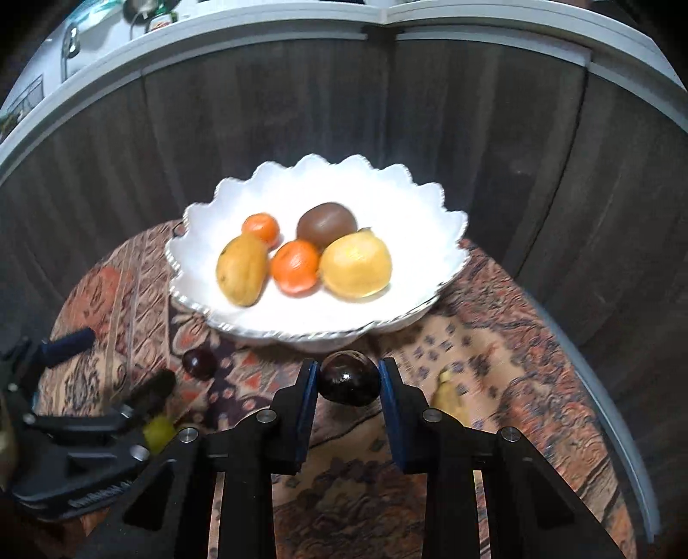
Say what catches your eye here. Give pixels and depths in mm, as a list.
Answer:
- dark plum [348,385]: 102 mm
- white scalloped bowl [300,189]: 325 mm

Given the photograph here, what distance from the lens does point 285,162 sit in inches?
17.87

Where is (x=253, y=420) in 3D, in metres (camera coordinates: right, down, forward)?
(-0.029, 0.038, 0.072)

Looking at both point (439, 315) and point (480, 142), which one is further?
point (480, 142)

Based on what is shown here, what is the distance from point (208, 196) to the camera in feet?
1.409

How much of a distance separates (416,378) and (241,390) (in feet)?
0.451

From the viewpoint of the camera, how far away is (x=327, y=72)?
0.349 metres

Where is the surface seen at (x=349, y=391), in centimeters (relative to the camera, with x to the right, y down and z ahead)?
(0.1, 3.9, 10.3)

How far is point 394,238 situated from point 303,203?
0.127 meters

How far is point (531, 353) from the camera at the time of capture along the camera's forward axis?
0.637 feet

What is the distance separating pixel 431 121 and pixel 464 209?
0.514 feet

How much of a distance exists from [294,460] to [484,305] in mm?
236

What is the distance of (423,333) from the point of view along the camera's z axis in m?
0.222

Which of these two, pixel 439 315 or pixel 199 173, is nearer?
pixel 439 315

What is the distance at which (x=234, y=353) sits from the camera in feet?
0.688

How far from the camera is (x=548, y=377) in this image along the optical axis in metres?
0.174

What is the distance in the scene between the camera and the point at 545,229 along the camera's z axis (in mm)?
252

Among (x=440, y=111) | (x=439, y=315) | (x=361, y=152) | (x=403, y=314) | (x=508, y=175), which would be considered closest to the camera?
(x=403, y=314)
